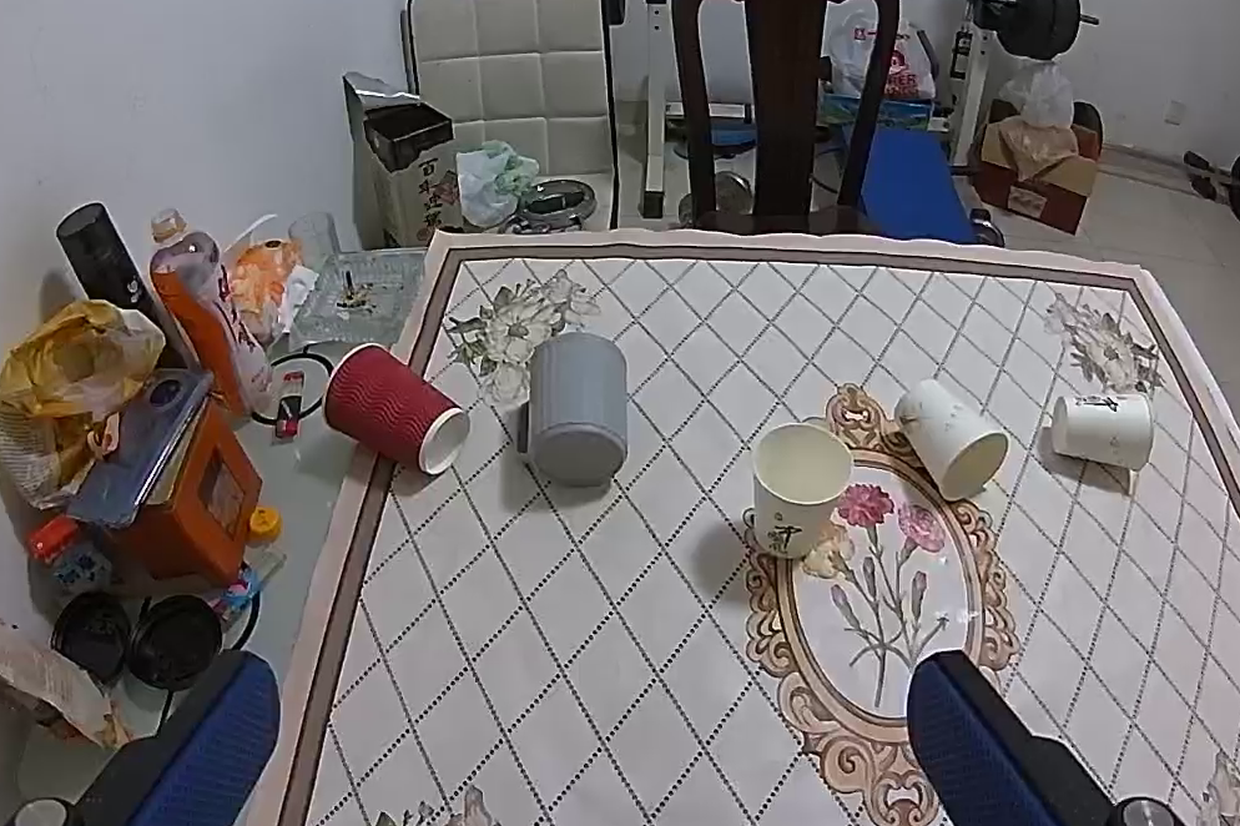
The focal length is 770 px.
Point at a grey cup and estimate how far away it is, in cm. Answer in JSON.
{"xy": [578, 409], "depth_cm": 58.6}
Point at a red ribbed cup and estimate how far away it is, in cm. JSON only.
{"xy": [393, 409], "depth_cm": 61.2}
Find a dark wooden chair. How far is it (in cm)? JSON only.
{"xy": [784, 85], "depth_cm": 126.3}
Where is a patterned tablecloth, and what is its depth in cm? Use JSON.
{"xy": [584, 709], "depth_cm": 50.4}
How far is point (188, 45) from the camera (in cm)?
71.4
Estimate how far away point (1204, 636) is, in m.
0.473
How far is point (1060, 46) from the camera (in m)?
1.671
